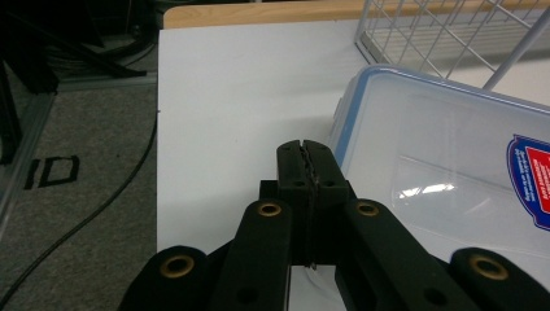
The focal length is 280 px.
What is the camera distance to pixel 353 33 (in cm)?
31.6

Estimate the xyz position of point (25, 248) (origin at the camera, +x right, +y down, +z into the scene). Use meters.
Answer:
(-0.675, 0.250, 0.756)

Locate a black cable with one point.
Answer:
[84, 220]

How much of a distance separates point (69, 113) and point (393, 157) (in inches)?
49.03

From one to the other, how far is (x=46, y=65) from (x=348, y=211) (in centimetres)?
135.3

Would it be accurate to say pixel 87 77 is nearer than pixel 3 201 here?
No

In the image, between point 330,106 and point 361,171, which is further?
point 330,106

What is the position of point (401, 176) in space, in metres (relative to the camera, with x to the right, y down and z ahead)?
(0.055, 0.009, 0.123)

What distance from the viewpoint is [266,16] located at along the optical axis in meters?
0.34

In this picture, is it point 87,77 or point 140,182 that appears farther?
point 87,77

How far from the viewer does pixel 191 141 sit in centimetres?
20.9

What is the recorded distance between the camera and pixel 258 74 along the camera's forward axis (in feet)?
0.86

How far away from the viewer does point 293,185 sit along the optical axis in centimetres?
8.2

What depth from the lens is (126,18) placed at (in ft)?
3.98

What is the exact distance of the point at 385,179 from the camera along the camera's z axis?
0.12m

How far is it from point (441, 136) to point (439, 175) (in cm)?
2.4

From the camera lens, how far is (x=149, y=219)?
81.8 cm

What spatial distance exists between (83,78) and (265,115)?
4.060ft

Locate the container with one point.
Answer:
[440, 161]
